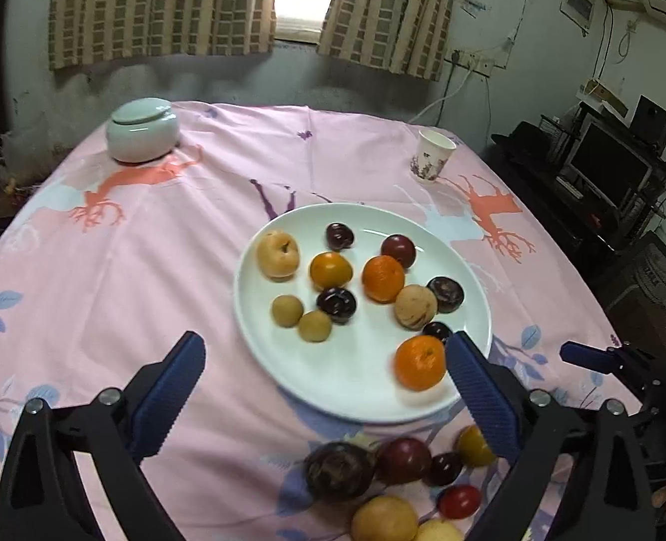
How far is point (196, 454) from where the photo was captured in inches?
7.05

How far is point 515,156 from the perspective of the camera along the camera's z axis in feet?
3.506

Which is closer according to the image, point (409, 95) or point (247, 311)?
point (247, 311)

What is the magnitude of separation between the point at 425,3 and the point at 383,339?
1056 millimetres

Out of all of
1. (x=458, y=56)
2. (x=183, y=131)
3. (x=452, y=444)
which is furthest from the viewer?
(x=458, y=56)

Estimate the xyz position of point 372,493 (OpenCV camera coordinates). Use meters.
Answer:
(0.030, 0.167, 0.183)

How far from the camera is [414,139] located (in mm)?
641

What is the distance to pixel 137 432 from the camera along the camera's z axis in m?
0.060

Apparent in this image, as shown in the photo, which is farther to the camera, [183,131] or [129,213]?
[183,131]

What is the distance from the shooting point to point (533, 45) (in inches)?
35.24

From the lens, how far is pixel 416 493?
18.5cm

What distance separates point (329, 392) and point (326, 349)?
0.137ft

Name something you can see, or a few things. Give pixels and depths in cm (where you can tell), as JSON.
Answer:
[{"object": "paper cup", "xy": [434, 157], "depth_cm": 47.4}, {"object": "monitor", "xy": [609, 170]}, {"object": "white oval plate", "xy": [354, 369], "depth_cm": 25.2}, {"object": "pale lidded jar", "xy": [143, 130], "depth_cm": 37.5}]

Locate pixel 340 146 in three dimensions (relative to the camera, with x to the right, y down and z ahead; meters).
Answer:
(0.016, -0.233, 0.548)

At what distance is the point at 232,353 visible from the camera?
244 millimetres

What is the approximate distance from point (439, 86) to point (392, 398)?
1240mm

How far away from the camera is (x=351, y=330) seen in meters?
0.281

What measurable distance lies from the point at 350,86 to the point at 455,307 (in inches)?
40.64
